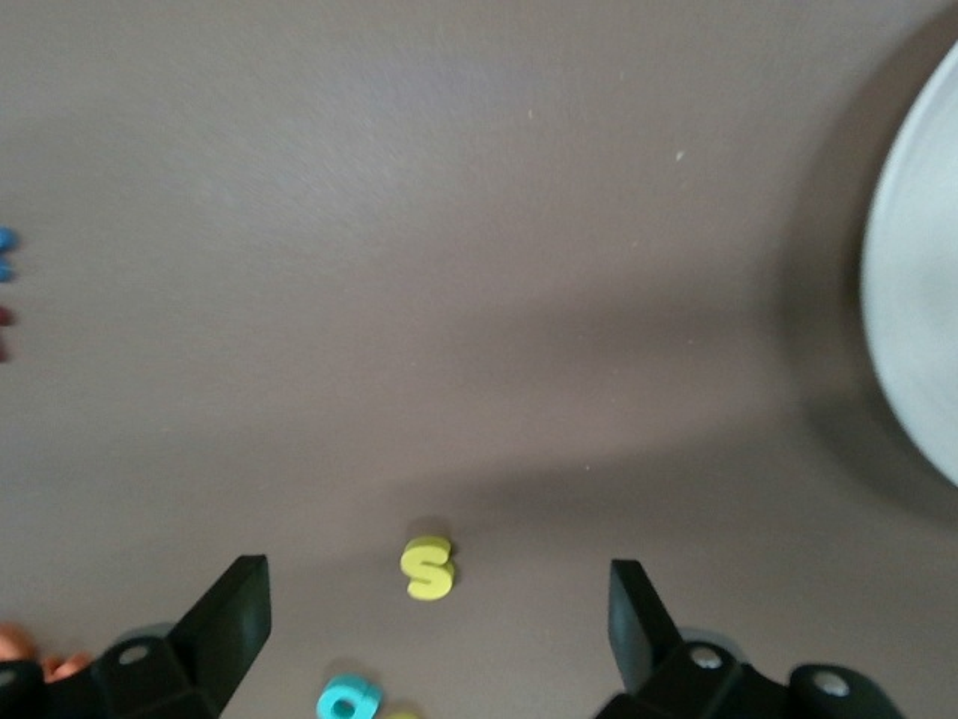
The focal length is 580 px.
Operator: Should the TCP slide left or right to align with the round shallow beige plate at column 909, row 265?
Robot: right
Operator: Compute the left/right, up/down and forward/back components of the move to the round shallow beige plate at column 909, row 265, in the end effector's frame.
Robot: right by 15.4 cm, then up by 8.8 cm, then forward by 3.7 cm
